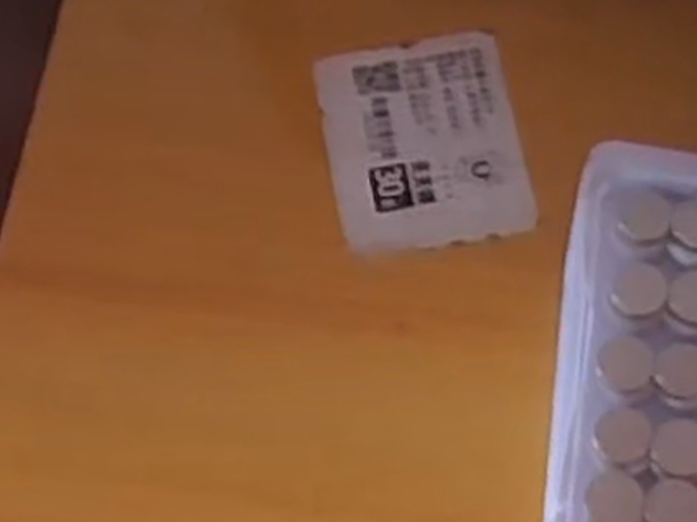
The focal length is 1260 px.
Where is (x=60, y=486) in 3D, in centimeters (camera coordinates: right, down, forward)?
(-6.7, 5.3, 30.0)

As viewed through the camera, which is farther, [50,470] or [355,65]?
[355,65]

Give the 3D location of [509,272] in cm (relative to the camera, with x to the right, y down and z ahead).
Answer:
(4.0, 0.3, 30.9)

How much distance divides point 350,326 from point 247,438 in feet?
0.120

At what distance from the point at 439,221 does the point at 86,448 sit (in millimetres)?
101

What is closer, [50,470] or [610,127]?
[50,470]

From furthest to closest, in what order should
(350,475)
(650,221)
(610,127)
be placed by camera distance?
(610,127) → (350,475) → (650,221)

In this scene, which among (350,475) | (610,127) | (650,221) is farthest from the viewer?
(610,127)

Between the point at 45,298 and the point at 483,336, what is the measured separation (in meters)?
0.107

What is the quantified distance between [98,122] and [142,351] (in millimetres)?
63

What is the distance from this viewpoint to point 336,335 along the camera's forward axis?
1.015 feet

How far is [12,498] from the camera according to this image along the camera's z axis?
30.0 cm

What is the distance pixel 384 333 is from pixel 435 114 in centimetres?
6.1

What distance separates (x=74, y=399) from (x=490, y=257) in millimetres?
106

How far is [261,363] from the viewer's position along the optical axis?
12.08 inches

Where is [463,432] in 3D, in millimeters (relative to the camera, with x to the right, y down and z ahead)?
(27, 41, 298)

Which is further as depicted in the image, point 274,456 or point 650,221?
point 274,456

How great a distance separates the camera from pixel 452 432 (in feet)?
0.978

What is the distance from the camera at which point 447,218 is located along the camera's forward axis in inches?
12.50

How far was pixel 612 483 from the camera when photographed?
239 mm

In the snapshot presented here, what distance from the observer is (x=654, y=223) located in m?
0.255

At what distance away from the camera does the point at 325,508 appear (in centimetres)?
29.5

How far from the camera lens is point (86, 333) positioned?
1.015 ft
